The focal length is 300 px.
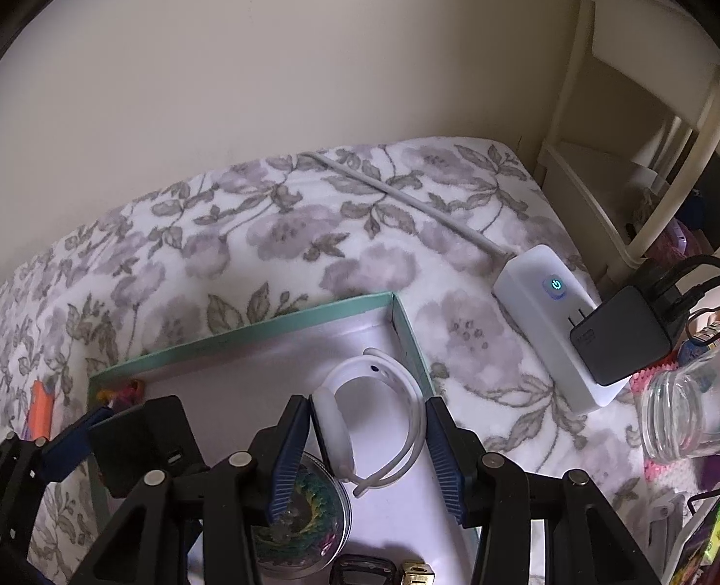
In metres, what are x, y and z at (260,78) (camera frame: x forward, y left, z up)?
(0.246, 0.104, 0.230)

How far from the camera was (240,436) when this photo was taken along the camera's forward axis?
0.505 ft

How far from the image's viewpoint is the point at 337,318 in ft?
0.579

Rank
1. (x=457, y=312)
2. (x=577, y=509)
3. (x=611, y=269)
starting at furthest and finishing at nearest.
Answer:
(x=611, y=269), (x=457, y=312), (x=577, y=509)

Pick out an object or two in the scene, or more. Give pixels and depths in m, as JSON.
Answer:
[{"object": "white wristband", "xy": [372, 419], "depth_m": 0.158}]

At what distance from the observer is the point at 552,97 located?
27.3cm

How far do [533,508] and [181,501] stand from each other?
98mm

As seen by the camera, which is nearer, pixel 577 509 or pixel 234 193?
pixel 577 509

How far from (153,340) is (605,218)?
0.442 m

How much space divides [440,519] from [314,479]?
2.98 inches

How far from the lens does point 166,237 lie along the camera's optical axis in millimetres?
254

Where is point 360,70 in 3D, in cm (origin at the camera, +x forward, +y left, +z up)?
(25.8, 0.0, 23.9)

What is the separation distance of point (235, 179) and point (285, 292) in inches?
6.65

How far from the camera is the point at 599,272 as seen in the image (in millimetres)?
259

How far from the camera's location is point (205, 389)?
17.0 centimetres

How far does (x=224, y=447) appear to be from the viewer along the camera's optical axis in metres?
0.150

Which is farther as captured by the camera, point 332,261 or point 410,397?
point 332,261

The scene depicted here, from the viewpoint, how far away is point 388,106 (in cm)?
29.5
